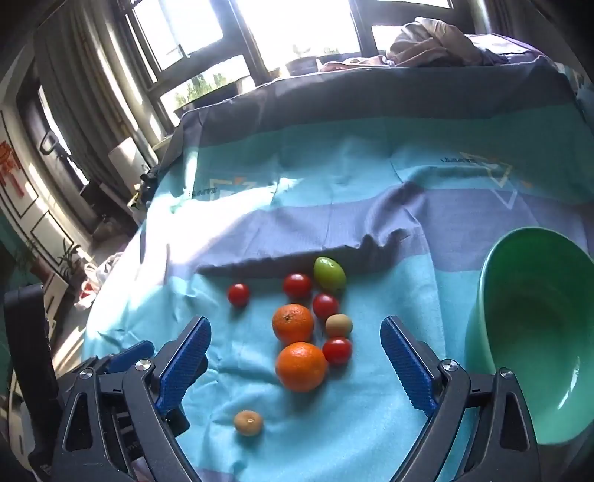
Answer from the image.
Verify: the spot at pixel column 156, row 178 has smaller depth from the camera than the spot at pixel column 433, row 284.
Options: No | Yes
No
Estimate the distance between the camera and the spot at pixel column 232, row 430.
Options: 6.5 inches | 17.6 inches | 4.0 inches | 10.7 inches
6.5 inches
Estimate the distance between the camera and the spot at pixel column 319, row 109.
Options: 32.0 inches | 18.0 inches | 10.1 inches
18.0 inches
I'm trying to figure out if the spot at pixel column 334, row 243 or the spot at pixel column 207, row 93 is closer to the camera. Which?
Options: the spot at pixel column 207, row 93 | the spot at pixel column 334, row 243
the spot at pixel column 334, row 243
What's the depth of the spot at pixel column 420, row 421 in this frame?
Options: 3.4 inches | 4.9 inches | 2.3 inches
4.9 inches
